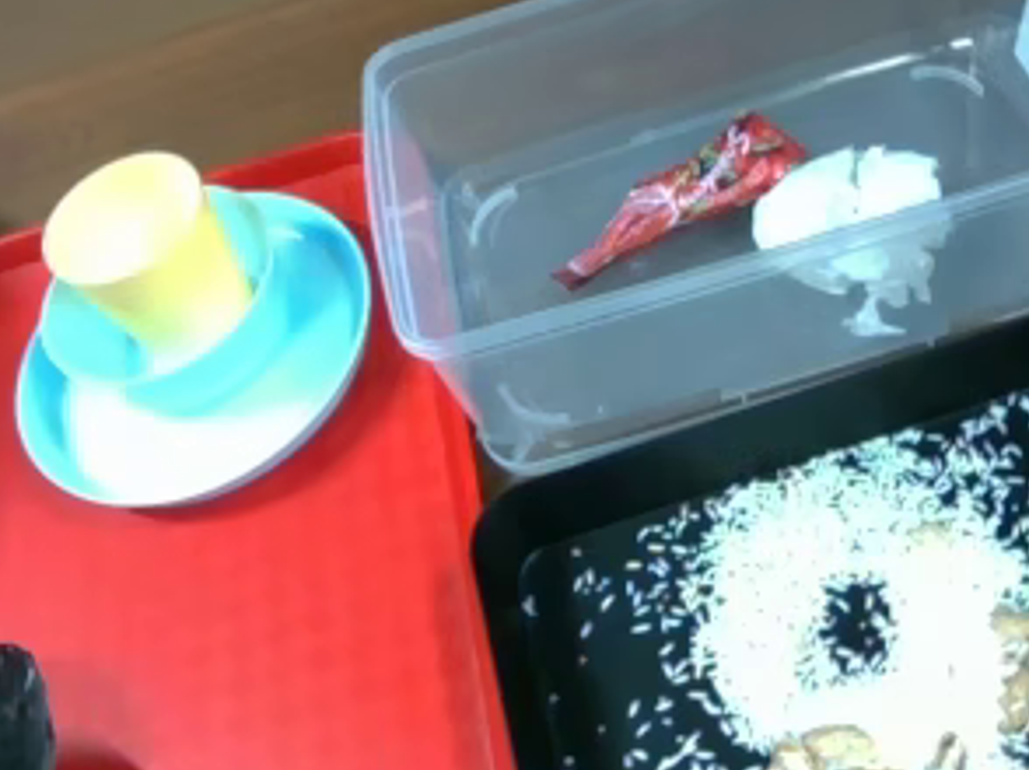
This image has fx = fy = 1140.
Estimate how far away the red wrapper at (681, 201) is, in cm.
55.5
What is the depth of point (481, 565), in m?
0.447
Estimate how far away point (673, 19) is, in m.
0.544
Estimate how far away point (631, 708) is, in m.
0.429
